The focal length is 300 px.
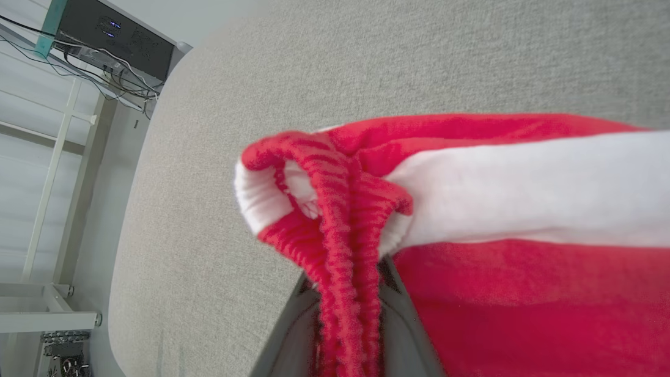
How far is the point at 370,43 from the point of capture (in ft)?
0.640

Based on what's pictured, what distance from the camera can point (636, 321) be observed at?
0.262 feet

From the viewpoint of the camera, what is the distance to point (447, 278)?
0.110 meters

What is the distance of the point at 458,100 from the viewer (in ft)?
0.465

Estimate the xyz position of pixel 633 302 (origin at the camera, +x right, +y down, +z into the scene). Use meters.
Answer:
(0.091, 0.034, 0.082)

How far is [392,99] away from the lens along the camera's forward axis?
0.553ft

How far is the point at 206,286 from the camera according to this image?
255 mm

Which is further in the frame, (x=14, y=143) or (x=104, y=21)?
(x=14, y=143)

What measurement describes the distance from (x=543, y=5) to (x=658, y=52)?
0.049m

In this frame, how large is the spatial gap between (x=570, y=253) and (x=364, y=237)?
7.0cm

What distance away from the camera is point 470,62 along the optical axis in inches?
5.66

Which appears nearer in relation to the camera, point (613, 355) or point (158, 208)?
point (613, 355)

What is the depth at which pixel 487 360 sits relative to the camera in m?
0.097

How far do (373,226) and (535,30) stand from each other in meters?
0.115

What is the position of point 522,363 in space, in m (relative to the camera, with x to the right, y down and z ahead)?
(0.064, 0.060, 0.094)

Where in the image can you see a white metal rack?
[21,321]

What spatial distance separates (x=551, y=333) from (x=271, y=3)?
13.97 inches

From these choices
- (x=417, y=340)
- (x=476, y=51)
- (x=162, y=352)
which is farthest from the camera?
(x=162, y=352)
